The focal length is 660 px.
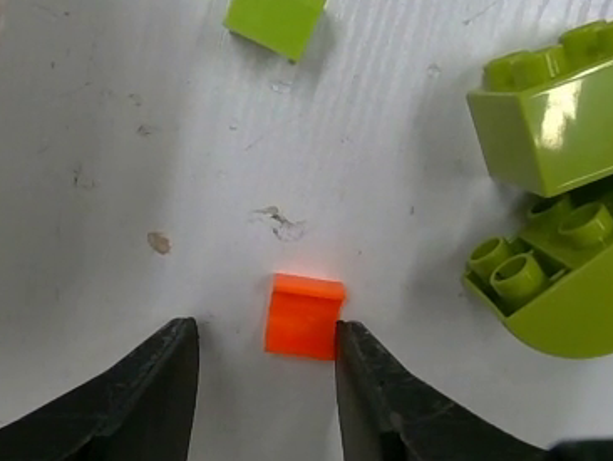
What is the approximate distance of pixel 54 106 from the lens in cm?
13.8

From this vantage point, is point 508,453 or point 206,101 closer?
point 508,453

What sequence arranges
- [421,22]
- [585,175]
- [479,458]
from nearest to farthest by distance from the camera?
1. [479,458]
2. [585,175]
3. [421,22]

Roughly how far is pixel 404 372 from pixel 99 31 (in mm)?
91

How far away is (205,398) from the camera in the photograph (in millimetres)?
153

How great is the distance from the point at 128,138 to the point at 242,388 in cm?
6.3

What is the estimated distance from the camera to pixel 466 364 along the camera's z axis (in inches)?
6.07

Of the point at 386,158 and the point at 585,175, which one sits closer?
the point at 585,175

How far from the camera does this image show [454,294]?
0.151 metres

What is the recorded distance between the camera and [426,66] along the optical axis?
14.0 cm

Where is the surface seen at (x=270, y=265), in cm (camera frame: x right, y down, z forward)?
(-0.8, 0.8, 14.7)

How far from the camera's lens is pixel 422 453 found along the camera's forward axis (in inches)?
2.89

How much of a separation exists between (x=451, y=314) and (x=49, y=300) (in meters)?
0.092

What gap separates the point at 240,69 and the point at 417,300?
6.4 cm

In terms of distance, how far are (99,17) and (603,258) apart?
108mm

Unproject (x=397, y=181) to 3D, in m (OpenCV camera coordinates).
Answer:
(0.020, -0.010, 0.144)

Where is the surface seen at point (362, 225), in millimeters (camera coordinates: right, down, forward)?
(12, -1, 146)

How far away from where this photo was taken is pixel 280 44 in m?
0.124

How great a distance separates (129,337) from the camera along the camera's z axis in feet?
0.489

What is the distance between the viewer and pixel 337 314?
14.7cm

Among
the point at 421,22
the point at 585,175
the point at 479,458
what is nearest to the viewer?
the point at 479,458

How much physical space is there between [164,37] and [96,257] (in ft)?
0.163

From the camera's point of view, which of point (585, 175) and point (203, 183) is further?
point (203, 183)
